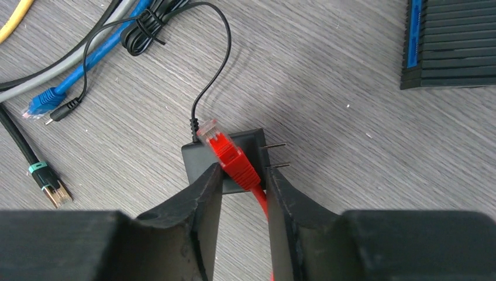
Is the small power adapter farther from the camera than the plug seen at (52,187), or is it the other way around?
the plug
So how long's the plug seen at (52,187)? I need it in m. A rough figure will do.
about 0.04 m
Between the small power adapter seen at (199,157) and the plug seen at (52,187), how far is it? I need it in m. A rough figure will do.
about 0.15 m
